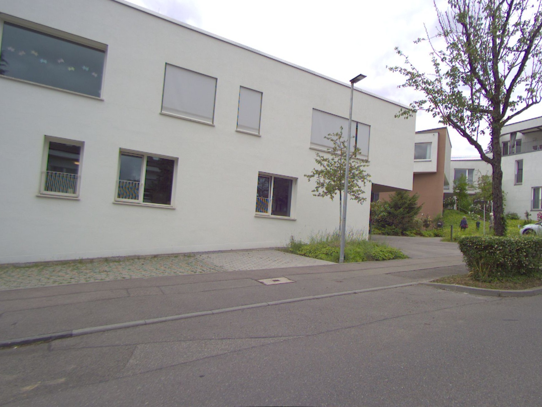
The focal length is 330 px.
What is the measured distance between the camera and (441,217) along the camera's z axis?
3317 cm

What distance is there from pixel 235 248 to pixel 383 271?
633 centimetres

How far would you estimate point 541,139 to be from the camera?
36103 millimetres

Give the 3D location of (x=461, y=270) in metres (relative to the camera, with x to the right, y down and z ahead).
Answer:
(5.24, 1.76, 9.00)

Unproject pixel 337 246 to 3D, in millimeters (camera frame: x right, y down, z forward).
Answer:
(2312, 1420, 11485)

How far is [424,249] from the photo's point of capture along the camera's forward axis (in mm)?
14173

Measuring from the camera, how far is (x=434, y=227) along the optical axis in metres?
27.5

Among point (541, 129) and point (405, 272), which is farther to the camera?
point (541, 129)

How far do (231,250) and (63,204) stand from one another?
5827 millimetres

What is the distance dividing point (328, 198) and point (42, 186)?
11626 millimetres

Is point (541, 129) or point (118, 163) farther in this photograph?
point (541, 129)

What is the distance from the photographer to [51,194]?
10980 mm

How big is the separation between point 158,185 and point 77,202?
2545 cm

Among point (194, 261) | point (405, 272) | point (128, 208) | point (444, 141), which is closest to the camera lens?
point (405, 272)

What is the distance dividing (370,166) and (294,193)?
510 centimetres

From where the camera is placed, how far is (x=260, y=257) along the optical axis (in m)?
11.0

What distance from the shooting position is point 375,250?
11419 mm

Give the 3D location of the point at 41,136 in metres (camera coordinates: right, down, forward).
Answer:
(-7.42, -2.09, 11.06)

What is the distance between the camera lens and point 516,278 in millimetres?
7188

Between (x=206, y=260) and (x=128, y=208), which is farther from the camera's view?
(x=128, y=208)

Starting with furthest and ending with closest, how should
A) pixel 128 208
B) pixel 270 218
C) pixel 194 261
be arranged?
pixel 270 218, pixel 128 208, pixel 194 261

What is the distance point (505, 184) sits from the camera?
35897 mm

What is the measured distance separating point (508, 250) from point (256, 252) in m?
7.67
